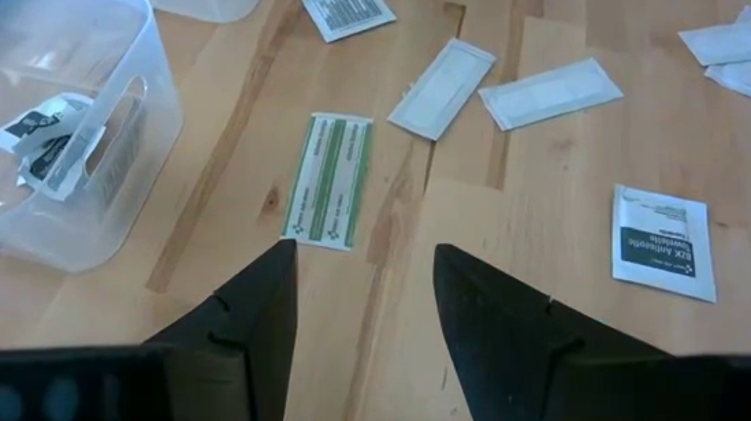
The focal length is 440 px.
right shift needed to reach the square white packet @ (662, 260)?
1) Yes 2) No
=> 1) Yes
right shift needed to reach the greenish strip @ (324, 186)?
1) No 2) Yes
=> 1) No
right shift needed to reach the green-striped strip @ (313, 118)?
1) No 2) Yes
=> 1) No
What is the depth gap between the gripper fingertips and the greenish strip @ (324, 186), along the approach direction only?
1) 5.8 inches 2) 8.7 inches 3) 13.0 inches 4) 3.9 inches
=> 1) 5.8 inches
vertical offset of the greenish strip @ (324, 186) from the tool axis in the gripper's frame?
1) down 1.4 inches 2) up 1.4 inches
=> 1) down 1.4 inches
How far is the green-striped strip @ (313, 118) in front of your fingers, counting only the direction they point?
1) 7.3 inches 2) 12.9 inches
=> 1) 7.3 inches
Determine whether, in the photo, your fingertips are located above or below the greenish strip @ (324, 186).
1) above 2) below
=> 2) below
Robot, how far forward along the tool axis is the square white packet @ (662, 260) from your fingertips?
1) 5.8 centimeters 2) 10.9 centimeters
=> 2) 10.9 centimeters
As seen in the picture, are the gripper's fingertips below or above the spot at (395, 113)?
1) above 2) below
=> 2) below
